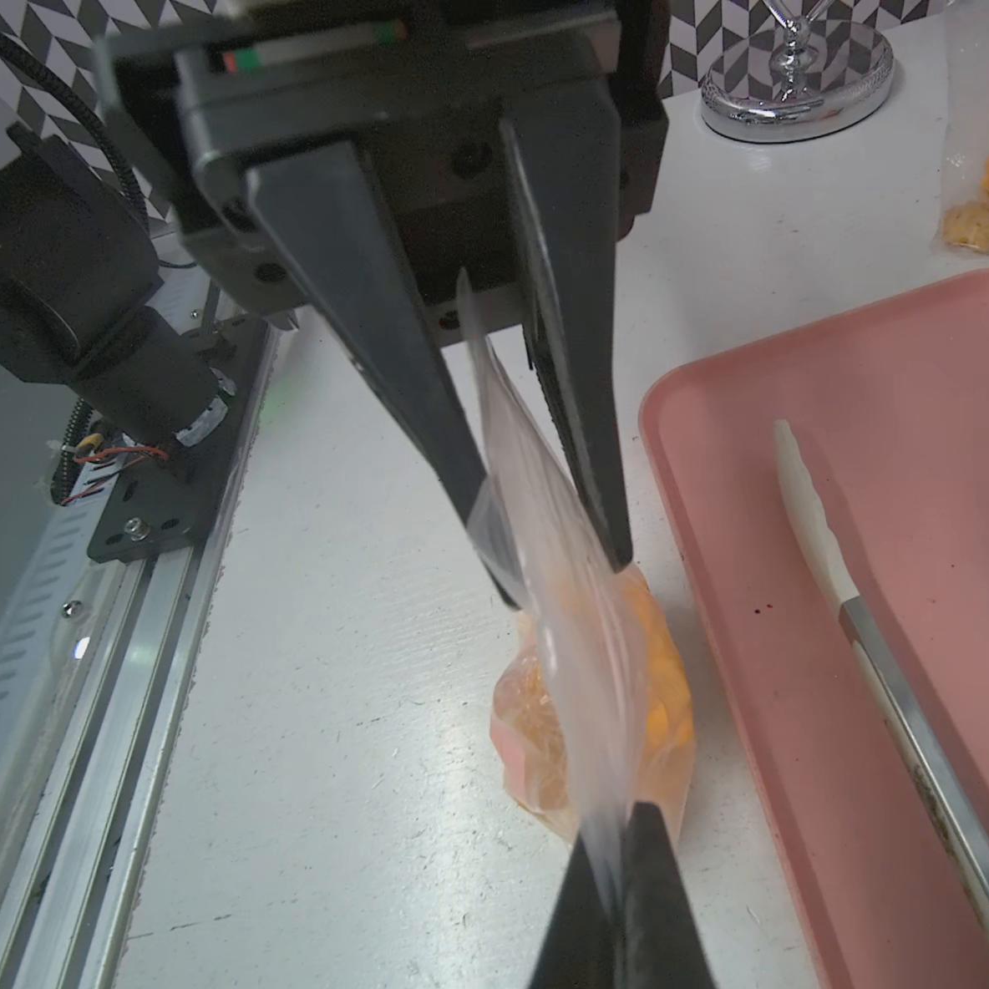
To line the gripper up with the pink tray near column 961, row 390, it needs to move 20.5 cm to the right.
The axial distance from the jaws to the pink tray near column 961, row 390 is 24.5 cm.
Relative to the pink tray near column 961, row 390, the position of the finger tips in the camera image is lower.
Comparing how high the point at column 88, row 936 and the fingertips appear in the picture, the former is lower.
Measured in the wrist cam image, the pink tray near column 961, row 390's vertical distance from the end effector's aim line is 0.9 cm up.
